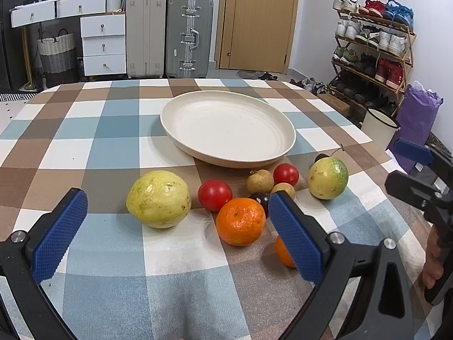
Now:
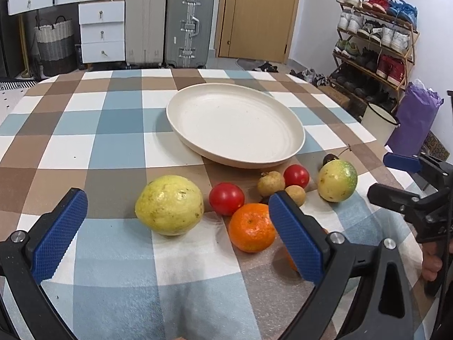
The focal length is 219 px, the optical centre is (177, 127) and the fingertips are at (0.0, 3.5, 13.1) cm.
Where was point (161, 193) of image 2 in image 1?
[149, 186]
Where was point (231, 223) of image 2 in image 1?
[218, 217]
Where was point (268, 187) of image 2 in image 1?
[257, 184]
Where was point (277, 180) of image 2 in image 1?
[265, 178]
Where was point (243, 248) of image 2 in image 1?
[229, 241]
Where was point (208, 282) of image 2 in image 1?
[196, 274]
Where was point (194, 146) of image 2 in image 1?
[187, 148]
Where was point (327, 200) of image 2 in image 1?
[317, 197]
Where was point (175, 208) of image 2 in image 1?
[161, 199]
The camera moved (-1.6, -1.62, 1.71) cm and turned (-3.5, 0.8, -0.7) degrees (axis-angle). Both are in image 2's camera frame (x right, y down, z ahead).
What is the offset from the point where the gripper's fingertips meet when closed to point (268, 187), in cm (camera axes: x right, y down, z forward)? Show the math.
Match in image 1: (257, 184)
Lens distortion: too large to triangulate
Depth by eye ≈ 25.2 cm
Right of the camera ≈ 11.5 cm
Down from the camera ≈ 7.5 cm
Offset = (right, down, depth) - fingertips = (11.5, 7.5, 25.2) - (0.0, 3.5, 13.1) = (11.5, 4.0, 12.1) cm
Between the fingers? no
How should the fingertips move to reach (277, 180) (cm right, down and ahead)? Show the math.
Match in image 1: (265, 178)
Lens distortion: too large to triangulate
Depth by eye ≈ 25.2 cm
Right of the camera ≈ 12.6 cm
Down from the camera ≈ 6.7 cm
Offset = (right, down, depth) - fingertips = (12.6, 6.7, 25.2) - (0.0, 3.5, 13.1) = (12.6, 3.2, 12.1) cm
Between the fingers? no
